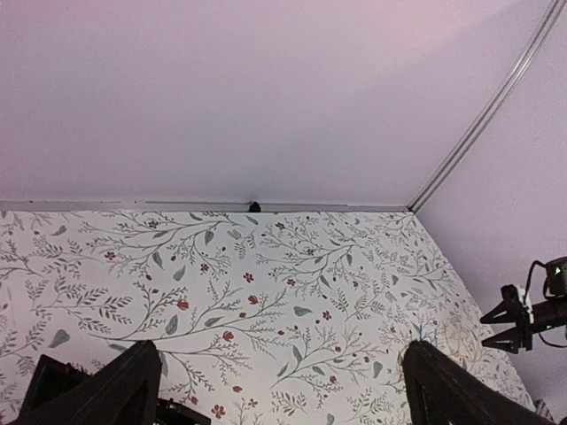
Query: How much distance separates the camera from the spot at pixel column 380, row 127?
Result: Around 59.3 cm
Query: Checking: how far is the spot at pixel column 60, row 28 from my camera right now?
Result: Around 24.2 cm
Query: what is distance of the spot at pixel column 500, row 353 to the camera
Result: Around 55.5 cm
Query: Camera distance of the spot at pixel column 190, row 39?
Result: Around 32.8 cm
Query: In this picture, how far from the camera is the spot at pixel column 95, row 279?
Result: Around 35.1 cm
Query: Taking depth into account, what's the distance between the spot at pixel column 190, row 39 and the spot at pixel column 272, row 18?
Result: Around 11.2 cm
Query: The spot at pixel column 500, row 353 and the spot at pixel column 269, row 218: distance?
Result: Around 66.4 cm
